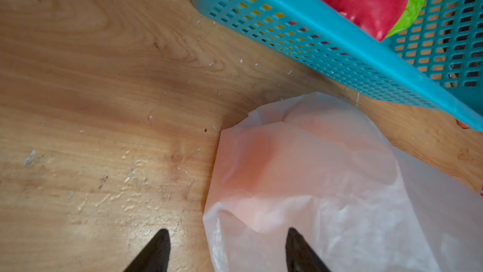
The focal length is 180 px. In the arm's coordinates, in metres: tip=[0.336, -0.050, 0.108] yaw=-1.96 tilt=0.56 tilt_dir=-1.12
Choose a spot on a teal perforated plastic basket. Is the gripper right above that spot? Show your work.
Teal perforated plastic basket: at (389, 64)
Where the gripper would land: (187, 183)
Offset right in the image ≈ 0.106 m
Offset up in the image ≈ 0.090 m
Image right, in the arm's axes = (cos(yaw), sin(yaw)) = (cos(-1.96), sin(-1.96)) = (-0.379, -0.925)
Image up, in the arm's axes = (-sin(yaw), cos(yaw)) = (0.925, -0.379)
Move = offset right · image right + offset up · image up = 0.106 · (-0.379, -0.925) + 0.090 · (0.925, -0.379) = (0.043, -0.132) m
Goal = tip + move = (0.336, -0.050) + (0.043, -0.132) = (0.379, -0.182) m
Distance to move = √(0.043² + (-0.132)²) = 0.139 m
Lined up (within 0.02 m)? 0.139 ≥ 0.02, so no
